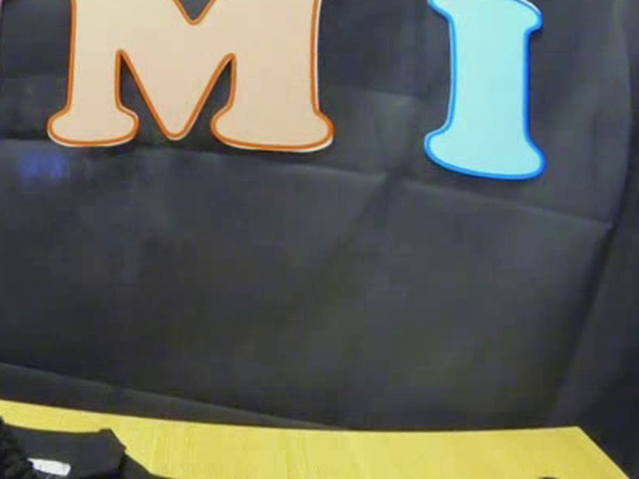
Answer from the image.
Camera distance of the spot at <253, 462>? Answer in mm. Roughly 494 mm.
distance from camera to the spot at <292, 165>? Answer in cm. Roughly 65.6 cm.
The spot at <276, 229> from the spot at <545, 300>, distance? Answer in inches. Roughly 16.2 in.
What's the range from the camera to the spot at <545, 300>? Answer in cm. Roughly 73.5 cm.
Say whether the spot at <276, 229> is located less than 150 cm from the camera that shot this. Yes.
